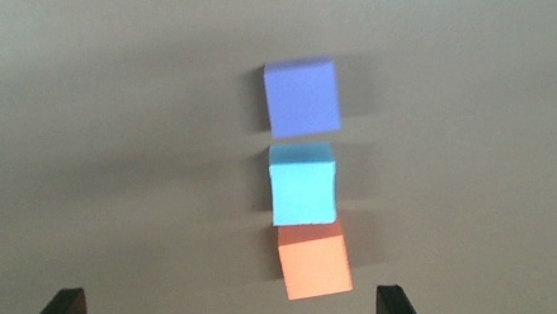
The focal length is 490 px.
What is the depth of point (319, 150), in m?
0.480
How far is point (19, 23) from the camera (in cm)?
47.4
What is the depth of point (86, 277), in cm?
54.8
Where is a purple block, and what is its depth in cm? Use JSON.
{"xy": [302, 95], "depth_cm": 42.8}
